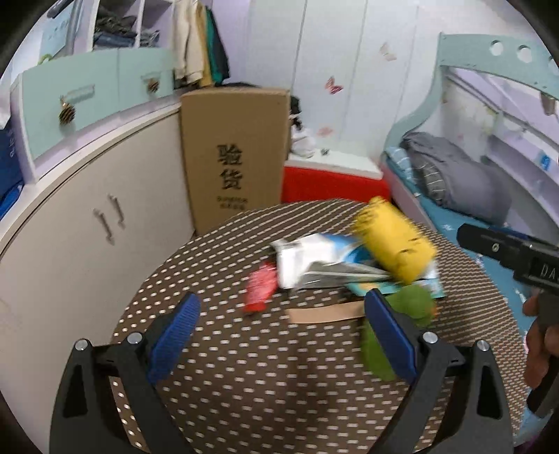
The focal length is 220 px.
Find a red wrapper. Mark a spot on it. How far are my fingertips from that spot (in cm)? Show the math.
Where the fingertips would meet: pixel (280, 289), depth: about 13.1 cm
Red wrapper: pixel (260, 286), depth: about 19.4 cm
Forward = object depth - fingertip depth = 19.4 - 13.1 = 6.3 cm
Right of the fingertips: about -1.9 cm
Down from the fingertips: about 1.5 cm
Straight-line distance = sqrt(forward^2 + right^2 + down^2) = sqrt(6.3^2 + (-1.9)^2 + 1.5^2) = 6.7 cm
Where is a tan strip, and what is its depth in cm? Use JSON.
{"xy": [325, 313], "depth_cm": 19.8}
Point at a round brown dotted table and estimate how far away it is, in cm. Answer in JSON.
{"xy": [224, 377], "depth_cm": 14.4}
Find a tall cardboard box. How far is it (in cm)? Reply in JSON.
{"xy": [234, 150], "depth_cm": 83.8}
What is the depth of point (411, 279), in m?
0.184
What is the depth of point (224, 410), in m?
0.122
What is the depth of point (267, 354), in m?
0.165
